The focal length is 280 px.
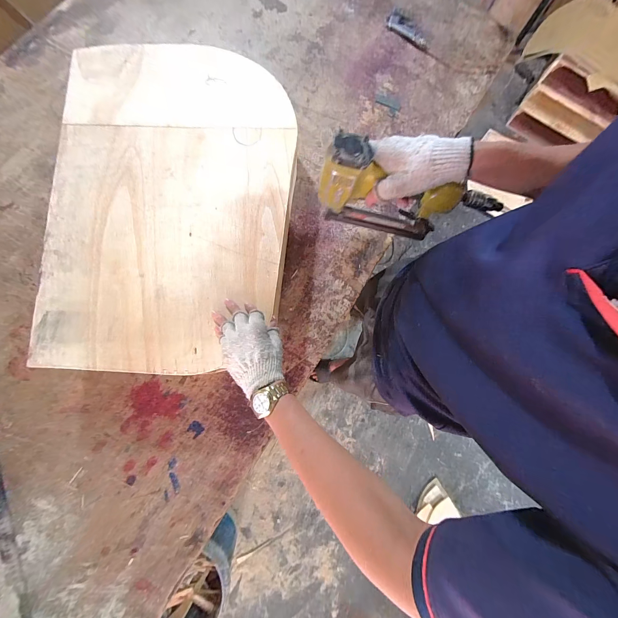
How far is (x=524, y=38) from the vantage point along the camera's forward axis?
4.815 ft

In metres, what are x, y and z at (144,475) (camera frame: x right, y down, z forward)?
(-0.315, 0.317, 0.537)

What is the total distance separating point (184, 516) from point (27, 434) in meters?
0.336

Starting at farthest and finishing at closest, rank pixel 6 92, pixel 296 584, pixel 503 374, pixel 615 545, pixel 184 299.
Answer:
pixel 296 584
pixel 6 92
pixel 184 299
pixel 503 374
pixel 615 545

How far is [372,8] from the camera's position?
0.786m

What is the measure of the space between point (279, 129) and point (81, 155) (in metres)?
0.384

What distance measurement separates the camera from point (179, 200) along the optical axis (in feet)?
1.756

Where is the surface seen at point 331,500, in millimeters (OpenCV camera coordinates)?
(25, 209, 307)

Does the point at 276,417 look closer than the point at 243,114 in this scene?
Yes

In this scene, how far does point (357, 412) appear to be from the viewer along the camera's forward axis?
128.1 cm

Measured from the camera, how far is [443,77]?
750mm

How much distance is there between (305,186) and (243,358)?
46.4 cm

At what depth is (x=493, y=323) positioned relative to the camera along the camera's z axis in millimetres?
244

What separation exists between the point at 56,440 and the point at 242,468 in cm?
35.6

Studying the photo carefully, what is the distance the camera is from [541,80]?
1290 mm

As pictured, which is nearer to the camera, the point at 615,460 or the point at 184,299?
the point at 615,460

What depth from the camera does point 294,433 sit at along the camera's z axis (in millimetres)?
362

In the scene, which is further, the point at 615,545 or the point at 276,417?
the point at 276,417

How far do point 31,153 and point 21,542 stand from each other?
0.805 meters

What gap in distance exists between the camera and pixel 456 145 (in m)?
0.333

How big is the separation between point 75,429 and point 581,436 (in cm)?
73.7

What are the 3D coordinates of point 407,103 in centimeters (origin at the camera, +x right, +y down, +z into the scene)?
(25.8, -53.6, 73.4)

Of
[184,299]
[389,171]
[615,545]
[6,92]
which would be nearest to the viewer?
[615,545]
